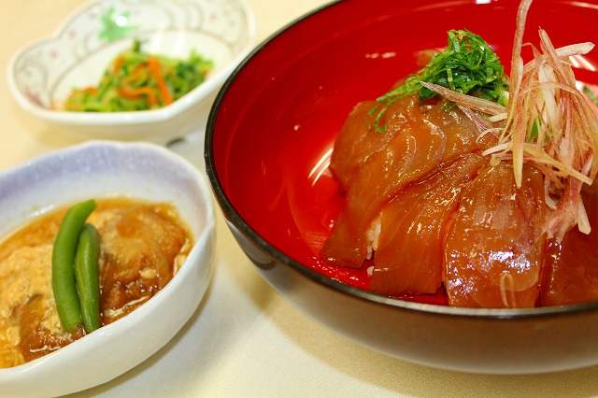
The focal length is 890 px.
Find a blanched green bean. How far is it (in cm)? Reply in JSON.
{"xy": [67, 264], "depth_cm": 33.1}
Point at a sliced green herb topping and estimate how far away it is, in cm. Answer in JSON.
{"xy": [454, 74], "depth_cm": 30.9}
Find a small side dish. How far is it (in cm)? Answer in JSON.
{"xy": [141, 83], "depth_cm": 45.7}
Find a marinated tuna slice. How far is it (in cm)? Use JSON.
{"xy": [396, 172], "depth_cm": 30.7}
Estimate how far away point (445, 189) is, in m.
0.302
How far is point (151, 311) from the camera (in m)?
0.300
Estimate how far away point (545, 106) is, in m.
0.297
